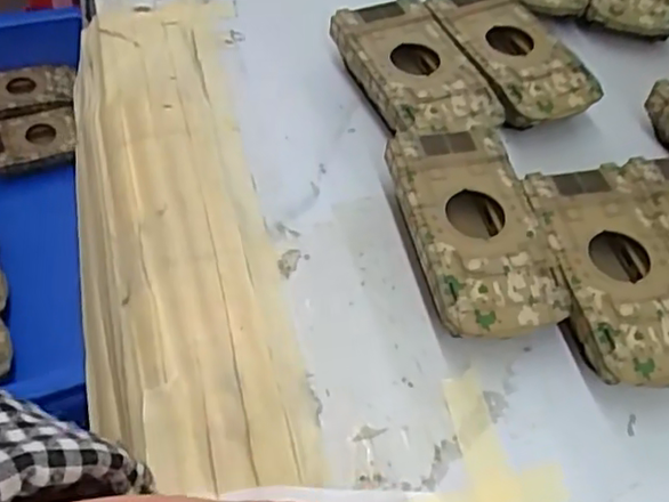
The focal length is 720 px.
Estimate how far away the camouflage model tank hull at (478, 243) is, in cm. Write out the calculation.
Edge pixels: (440, 133), (514, 334)
Physical span ≈ 8.9 cm
Span in the image = √((514 − 440)² + (334 − 133)²) = 214 px
Depth = focal length × physical span / span in the image = 720 × 8.9 / 214 = 29.9 cm
